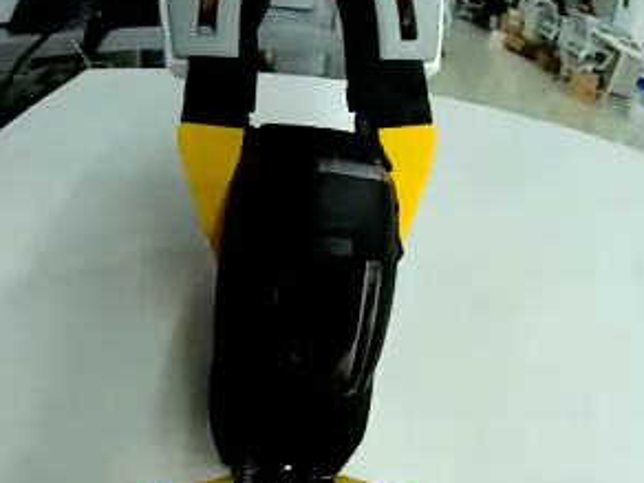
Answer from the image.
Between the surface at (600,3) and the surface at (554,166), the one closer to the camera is the surface at (554,166).
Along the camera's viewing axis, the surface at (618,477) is 0.142 metres out.
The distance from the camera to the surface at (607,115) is 3.488 metres.
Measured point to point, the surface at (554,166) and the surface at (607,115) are 4.016 metres apart.
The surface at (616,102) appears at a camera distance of 3.971 metres.
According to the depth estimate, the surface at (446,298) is 0.218 metres from the camera.
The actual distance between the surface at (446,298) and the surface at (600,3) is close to 6.529 metres.
